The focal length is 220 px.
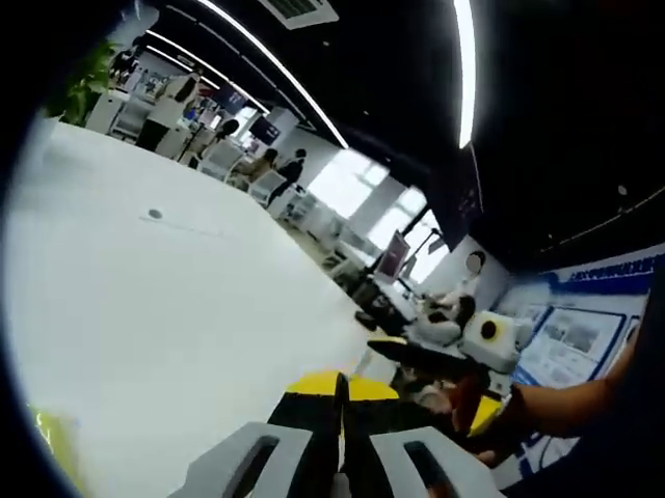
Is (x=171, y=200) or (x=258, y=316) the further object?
(x=171, y=200)

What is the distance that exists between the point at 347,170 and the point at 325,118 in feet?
4.559

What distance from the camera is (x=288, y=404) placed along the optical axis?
0.230ft

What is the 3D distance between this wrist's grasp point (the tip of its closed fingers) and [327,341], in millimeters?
390

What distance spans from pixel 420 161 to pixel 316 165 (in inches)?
103.95

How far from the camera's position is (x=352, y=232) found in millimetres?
4619

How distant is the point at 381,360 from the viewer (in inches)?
23.66

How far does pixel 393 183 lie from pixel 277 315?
4.790 metres

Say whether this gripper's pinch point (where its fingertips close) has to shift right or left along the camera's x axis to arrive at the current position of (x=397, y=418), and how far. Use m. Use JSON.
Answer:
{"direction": "right", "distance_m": 0.021}

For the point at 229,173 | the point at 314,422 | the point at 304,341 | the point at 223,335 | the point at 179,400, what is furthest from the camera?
the point at 229,173

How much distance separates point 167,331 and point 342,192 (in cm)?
499.8

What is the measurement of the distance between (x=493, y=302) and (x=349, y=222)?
11.351 ft

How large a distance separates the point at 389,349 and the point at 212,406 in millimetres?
222

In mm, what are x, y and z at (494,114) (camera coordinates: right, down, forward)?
(1532, -1588, 1410)

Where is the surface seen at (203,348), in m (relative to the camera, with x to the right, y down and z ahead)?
(-0.189, 0.105, 0.239)

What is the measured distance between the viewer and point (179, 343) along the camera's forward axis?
0.212 m

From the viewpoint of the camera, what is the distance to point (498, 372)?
18.9cm

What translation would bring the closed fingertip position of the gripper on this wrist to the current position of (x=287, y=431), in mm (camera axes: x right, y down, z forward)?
(-14, -2, -73)

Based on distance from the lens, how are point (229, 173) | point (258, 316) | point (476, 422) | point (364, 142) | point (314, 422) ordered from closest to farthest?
point (314, 422) → point (476, 422) → point (258, 316) → point (229, 173) → point (364, 142)

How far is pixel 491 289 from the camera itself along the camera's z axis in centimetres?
364.4

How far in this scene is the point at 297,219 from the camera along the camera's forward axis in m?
4.700

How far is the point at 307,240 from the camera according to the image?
4.502m

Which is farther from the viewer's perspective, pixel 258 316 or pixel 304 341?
pixel 304 341

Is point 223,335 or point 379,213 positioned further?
point 379,213

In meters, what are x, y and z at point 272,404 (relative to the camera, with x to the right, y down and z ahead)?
(-0.096, 0.182, 0.248)

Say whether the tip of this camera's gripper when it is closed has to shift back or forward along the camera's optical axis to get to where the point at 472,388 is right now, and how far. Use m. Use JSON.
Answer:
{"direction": "forward", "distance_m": 0.078}

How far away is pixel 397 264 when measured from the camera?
1.108m
